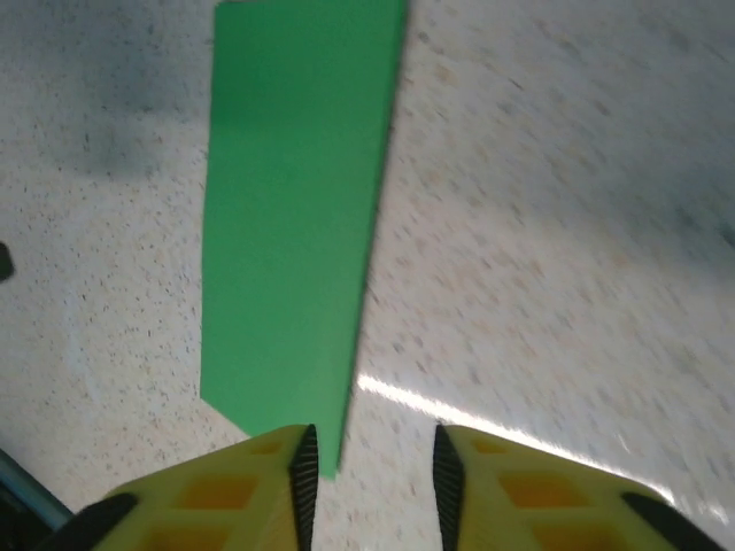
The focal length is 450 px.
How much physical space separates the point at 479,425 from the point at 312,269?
0.092 metres

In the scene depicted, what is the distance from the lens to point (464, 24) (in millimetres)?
146

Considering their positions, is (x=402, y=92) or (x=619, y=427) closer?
(x=619, y=427)

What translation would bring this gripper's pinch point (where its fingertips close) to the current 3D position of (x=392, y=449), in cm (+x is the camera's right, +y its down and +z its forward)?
(0.8, 3.6, 9.5)

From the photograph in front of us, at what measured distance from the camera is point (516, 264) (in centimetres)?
14.9

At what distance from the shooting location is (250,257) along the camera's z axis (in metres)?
0.213

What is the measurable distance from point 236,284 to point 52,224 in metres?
0.183

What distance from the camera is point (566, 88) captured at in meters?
0.134

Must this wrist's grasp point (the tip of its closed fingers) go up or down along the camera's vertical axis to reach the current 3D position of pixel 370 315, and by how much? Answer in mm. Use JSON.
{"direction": "up", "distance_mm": 20}

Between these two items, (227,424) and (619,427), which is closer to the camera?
(619,427)

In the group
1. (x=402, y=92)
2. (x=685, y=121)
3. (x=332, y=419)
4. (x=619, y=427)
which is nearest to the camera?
(x=685, y=121)

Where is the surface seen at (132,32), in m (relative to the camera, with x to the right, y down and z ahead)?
(-0.124, -0.130, 0.233)

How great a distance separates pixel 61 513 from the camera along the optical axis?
380mm

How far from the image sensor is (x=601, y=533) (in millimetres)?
56

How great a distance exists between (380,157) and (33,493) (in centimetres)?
45.5

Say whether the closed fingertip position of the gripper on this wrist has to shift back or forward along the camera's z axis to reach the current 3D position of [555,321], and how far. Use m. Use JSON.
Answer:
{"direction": "forward", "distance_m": 0.053}

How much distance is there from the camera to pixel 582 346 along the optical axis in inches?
5.61

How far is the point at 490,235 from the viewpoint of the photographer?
15.2cm

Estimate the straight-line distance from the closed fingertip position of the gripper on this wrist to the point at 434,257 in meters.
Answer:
0.086

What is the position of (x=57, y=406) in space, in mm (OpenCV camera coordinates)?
(-245, 100, 351)

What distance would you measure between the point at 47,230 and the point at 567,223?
34.0cm

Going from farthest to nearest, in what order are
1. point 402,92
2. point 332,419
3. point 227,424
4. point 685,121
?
1. point 227,424
2. point 332,419
3. point 402,92
4. point 685,121

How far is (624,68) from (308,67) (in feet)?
0.373

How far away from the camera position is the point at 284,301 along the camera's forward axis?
20.6 cm

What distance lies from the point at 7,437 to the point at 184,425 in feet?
0.930

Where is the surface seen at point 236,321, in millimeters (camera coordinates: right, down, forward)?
(-67, 21, 226)

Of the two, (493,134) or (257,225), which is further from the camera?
(257,225)
